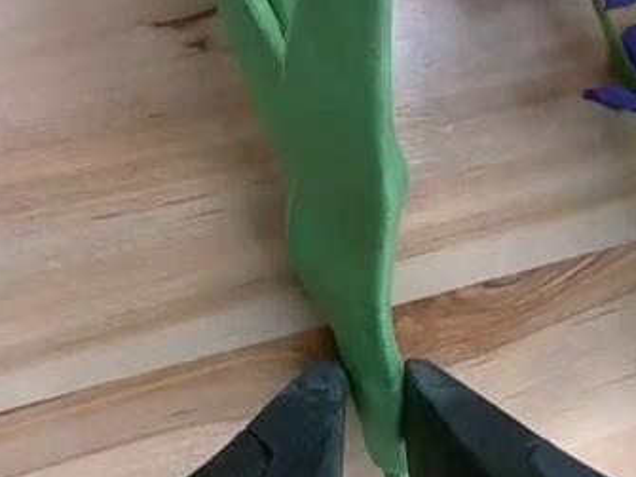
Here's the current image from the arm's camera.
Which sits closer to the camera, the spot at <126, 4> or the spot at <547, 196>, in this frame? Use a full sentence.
Measured from the camera, the closer of the spot at <126, 4> and the spot at <547, 196> is the spot at <126, 4>.
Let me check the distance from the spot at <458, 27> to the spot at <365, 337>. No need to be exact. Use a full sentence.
The direct distance between the spot at <458, 27> and the spot at <365, 337> works out to 0.05m.
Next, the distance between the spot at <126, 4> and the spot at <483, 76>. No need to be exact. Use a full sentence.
The straight-line distance between the spot at <126, 4> and the spot at <483, 76> is 0.05m.
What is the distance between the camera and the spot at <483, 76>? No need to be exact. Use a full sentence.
The spot at <483, 76> has a depth from the camera of 0.09m.
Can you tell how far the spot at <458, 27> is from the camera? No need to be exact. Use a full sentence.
The distance from the camera to the spot at <458, 27> is 0.09m.
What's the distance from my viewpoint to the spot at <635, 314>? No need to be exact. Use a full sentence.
The distance between the lens and the spot at <635, 314> is 0.11m.
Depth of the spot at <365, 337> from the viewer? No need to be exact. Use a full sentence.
The spot at <365, 337> has a depth from the camera of 0.09m.
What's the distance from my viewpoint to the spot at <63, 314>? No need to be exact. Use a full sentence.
The range from the camera to the spot at <63, 314> is 0.08m.
